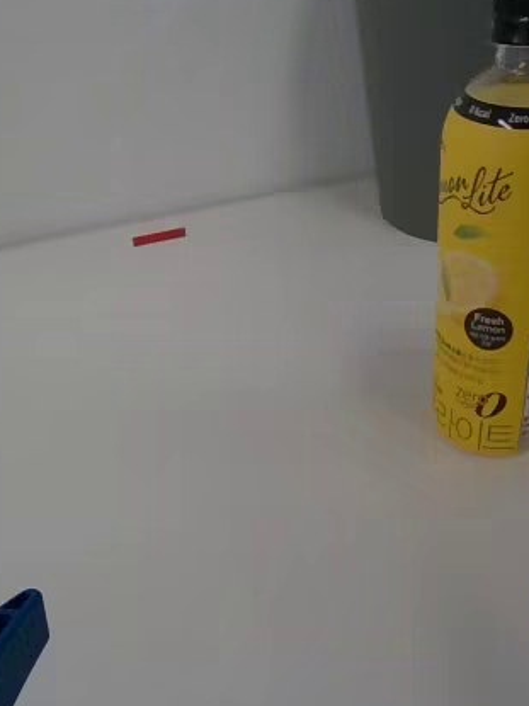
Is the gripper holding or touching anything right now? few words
Nothing that can be seen
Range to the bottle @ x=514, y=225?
Approx. 25.5 cm
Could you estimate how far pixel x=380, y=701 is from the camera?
Approx. 23.0 cm
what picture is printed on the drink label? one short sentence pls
The label shows a lemon slice with a green leaf above it.
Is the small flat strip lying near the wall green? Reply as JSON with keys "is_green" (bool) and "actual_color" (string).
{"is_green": false, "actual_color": "red"}
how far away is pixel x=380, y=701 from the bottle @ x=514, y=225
Approx. 18.5 cm
